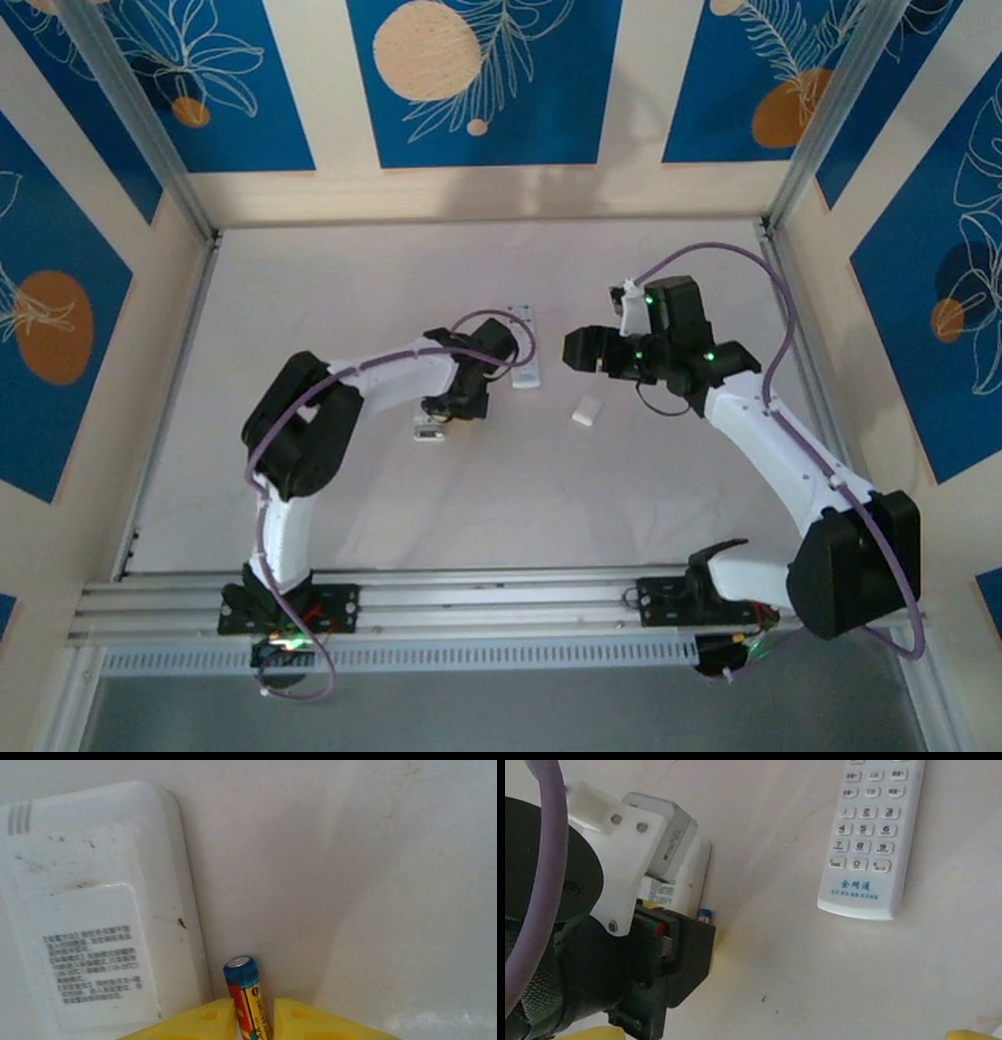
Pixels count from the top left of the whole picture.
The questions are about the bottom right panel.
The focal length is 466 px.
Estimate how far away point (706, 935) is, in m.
0.300
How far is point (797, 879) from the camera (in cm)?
31.8
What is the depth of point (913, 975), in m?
0.261
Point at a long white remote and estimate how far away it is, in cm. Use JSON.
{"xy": [883, 778], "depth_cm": 27.2}
